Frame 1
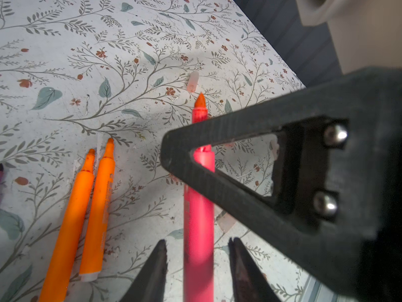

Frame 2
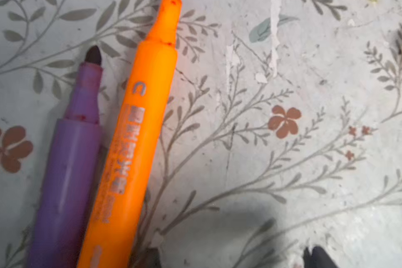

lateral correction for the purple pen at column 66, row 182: left
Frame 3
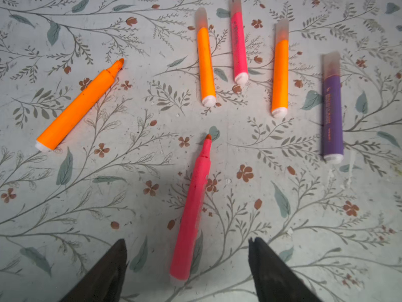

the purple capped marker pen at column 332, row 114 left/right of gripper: right
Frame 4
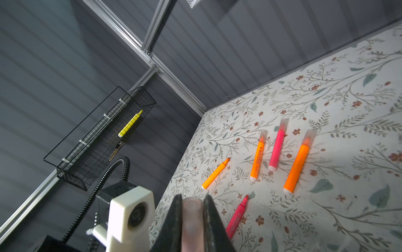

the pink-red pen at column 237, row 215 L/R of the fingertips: right
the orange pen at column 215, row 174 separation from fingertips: 36.0 centimetres
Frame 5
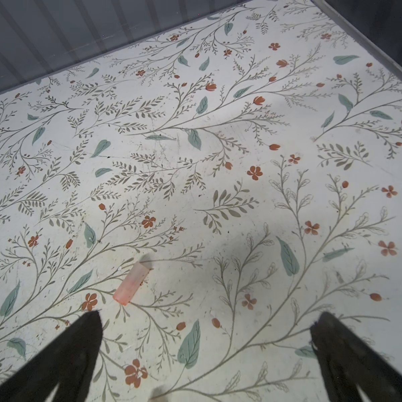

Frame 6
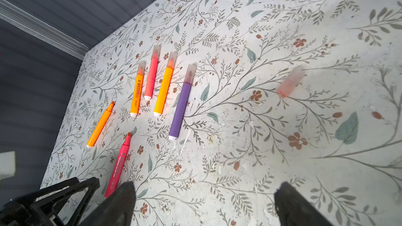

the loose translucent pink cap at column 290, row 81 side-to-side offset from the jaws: right by 11.4 centimetres
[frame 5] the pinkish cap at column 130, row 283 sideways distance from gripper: left by 6.9 centimetres
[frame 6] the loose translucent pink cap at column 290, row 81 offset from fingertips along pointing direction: 14.5 centimetres
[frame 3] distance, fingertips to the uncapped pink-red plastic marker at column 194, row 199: 5.5 centimetres
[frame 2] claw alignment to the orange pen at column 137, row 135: left by 3.2 centimetres, up by 3.6 centimetres
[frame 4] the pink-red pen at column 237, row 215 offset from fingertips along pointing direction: 12.2 centimetres
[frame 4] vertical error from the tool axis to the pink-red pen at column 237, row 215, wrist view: down by 21.3 centimetres
